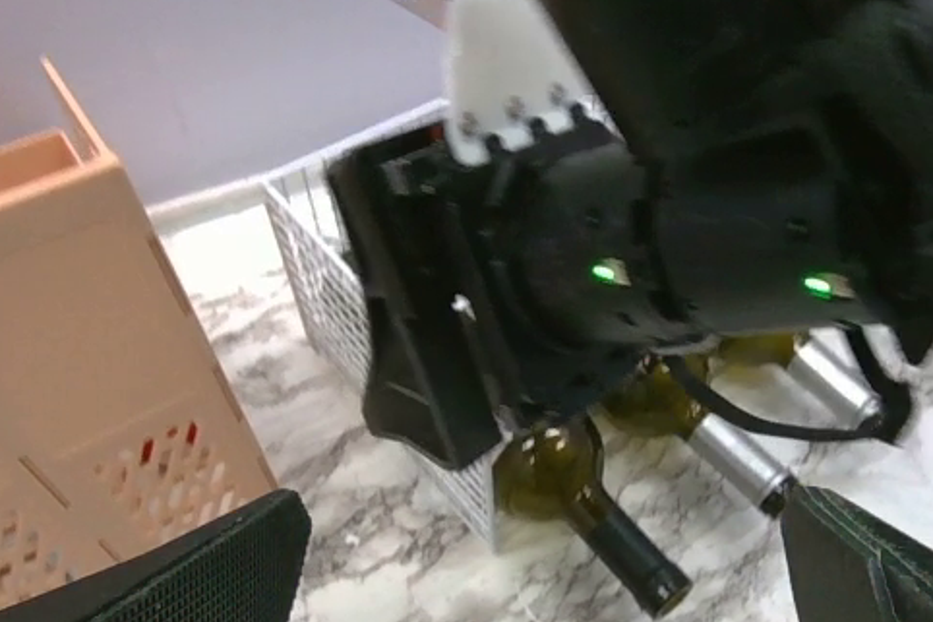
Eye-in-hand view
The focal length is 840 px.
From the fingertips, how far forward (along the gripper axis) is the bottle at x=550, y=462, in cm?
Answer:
18.7 centimeters.
